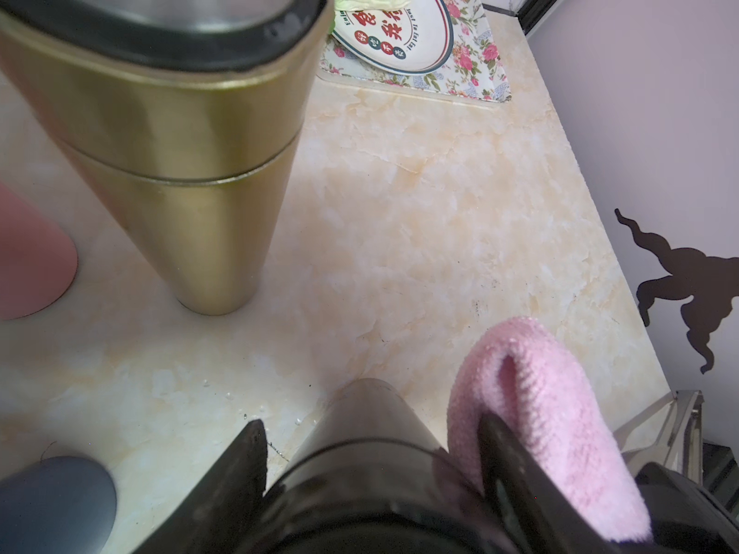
<question>Let me know the depth of point column 287, row 297.
A) 26.2 centimeters
B) 48.9 centimeters
C) 14.0 centimeters</question>
<answer>A) 26.2 centimeters</answer>
<question>What is the depth value of point column 232, row 417?
A) 11.1 centimeters
B) 22.6 centimeters</question>
<answer>B) 22.6 centimeters</answer>
<question>Measure point column 245, row 343 to point column 458, row 459, straight line.
A) 18.9 centimeters
B) 7.0 centimeters
C) 11.5 centimeters
D) 31.1 centimeters</question>
<answer>A) 18.9 centimeters</answer>
